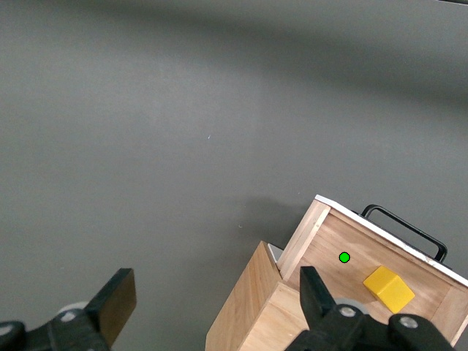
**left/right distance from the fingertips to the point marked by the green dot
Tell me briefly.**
Probably 20.4 cm right.

